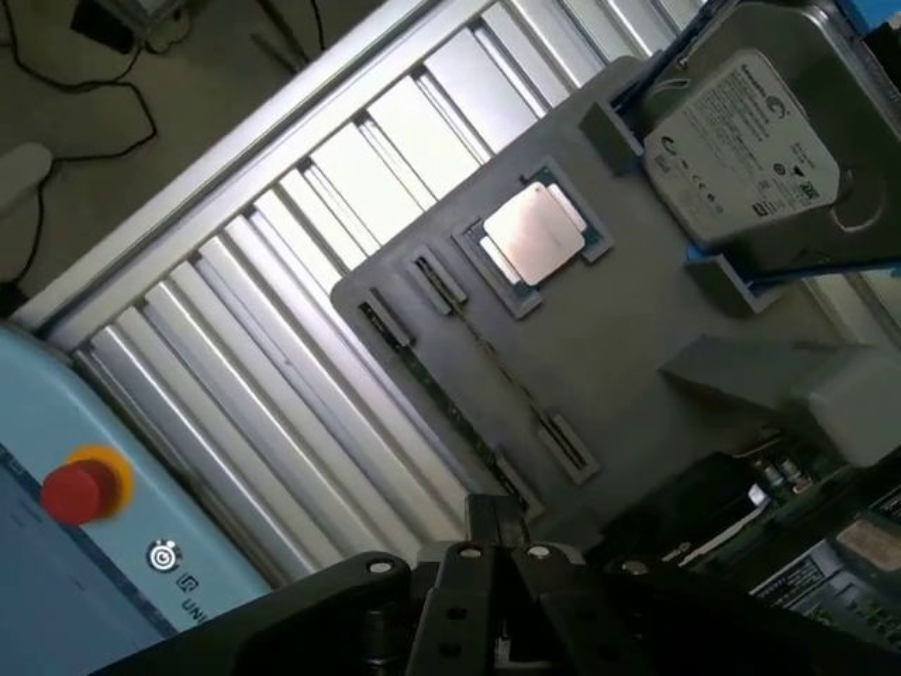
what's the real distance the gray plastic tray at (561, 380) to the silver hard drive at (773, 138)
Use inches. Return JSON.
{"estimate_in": 6.0}
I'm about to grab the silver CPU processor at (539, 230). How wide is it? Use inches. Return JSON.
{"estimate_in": 2.0}
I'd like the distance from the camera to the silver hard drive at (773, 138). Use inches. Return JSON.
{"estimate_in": 7.5}
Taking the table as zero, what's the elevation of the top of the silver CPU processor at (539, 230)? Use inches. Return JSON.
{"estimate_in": 0.9}
